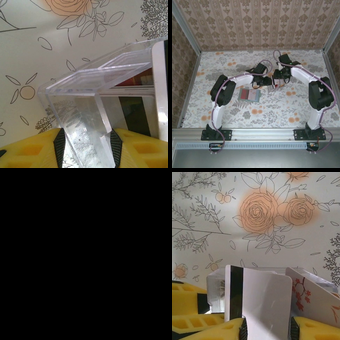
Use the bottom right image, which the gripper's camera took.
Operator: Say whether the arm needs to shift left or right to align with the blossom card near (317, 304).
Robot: right
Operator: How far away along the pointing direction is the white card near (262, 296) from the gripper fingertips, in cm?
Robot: approx. 1.2 cm
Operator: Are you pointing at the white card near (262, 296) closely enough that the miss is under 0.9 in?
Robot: yes
